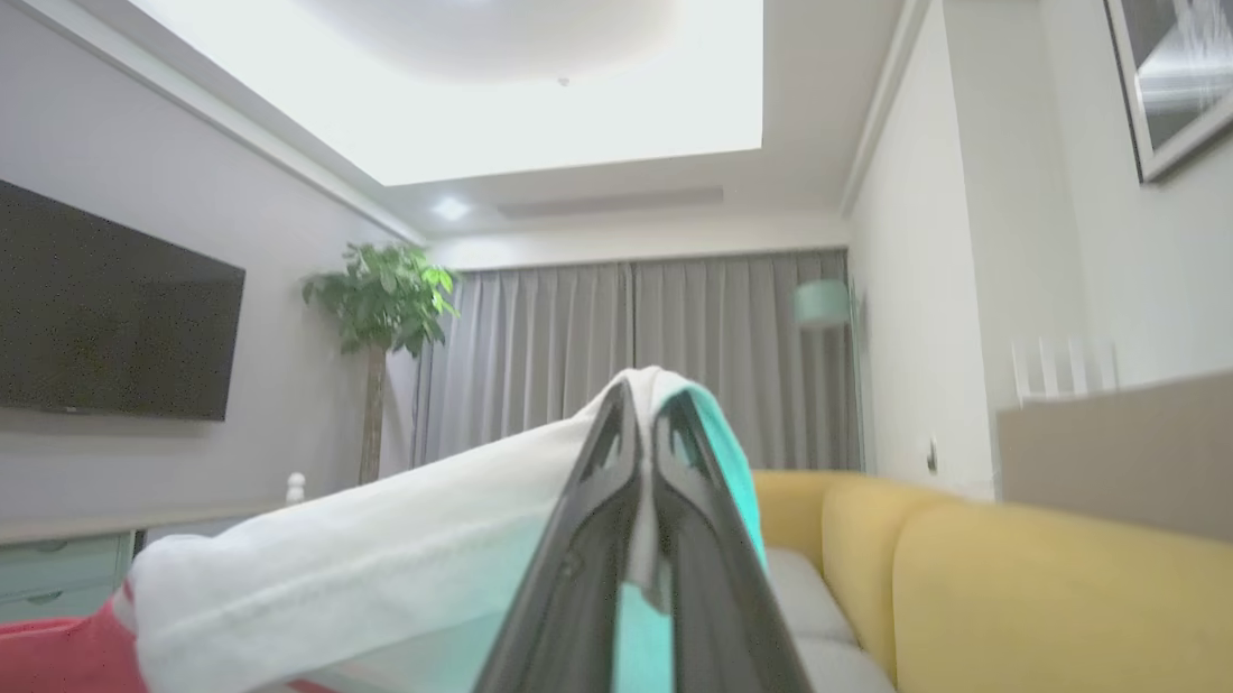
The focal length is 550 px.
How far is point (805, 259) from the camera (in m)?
3.555
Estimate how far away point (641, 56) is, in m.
2.288
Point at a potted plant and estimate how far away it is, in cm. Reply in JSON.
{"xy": [379, 299], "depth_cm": 311.0}
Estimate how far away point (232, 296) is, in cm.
245.3
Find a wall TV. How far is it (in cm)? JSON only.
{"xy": [71, 310], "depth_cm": 181.9}
